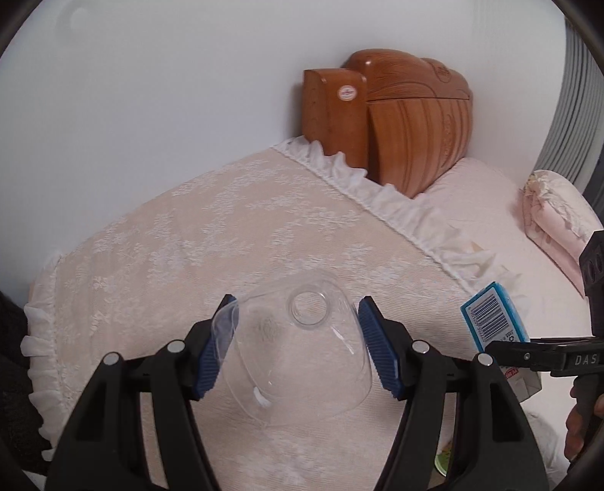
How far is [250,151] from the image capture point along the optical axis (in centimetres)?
49.9

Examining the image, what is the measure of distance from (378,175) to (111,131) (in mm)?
627

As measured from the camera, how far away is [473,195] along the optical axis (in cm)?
97.3

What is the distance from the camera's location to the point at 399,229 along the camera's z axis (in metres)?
0.340

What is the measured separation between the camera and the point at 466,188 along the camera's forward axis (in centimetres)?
101.1

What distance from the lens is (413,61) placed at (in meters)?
0.522

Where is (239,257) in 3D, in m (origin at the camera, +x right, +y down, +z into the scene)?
(-0.084, 0.016, 0.311)

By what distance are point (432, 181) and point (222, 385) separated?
113.0 cm

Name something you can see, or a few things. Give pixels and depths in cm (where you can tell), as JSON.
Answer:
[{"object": "cream lace-covered table", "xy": [187, 233]}, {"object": "wooden headboard", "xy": [397, 111], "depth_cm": 55.7}, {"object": "folded pillow", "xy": [557, 210]}, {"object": "clear plastic bottle", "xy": [302, 355]}]

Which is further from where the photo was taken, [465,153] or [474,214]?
[465,153]

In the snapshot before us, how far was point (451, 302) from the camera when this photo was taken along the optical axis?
0.835 ft

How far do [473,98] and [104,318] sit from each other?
2.036 metres

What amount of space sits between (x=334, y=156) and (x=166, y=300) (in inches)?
16.16

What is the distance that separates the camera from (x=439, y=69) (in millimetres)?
641

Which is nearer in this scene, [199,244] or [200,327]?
[200,327]

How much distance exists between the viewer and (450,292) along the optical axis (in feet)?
0.870

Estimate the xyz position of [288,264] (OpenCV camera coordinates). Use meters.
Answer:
(-0.018, 0.025, 0.303)

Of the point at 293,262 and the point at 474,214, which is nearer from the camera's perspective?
the point at 293,262
